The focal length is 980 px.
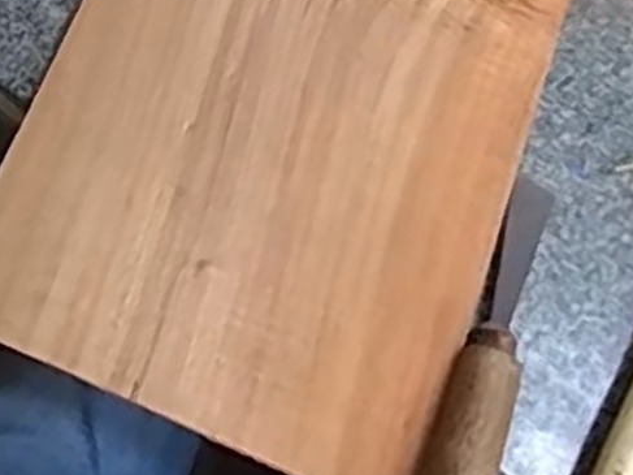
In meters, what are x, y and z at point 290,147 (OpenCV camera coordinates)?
(-0.017, -0.054, 0.592)

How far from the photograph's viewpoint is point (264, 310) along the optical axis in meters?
0.565

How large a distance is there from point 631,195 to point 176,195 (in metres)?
0.268

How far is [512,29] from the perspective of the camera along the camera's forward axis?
0.634m

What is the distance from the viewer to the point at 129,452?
0.623m

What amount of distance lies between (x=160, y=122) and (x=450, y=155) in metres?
0.172

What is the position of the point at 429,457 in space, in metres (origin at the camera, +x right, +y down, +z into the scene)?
(0.054, 0.112, 0.547)

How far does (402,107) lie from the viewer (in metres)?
0.609

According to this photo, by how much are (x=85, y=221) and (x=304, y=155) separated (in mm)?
136

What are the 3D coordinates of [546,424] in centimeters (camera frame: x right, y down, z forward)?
(11.9, 9.9, 58.3)

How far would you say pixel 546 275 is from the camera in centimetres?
60.7

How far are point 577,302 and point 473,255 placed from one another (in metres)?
0.064

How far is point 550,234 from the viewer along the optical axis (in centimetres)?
61.5

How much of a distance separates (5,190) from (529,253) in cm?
30.5

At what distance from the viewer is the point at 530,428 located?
582 mm

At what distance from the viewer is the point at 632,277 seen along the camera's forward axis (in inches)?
24.20

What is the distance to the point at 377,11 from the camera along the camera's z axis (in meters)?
0.625

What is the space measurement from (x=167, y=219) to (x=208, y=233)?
26 mm
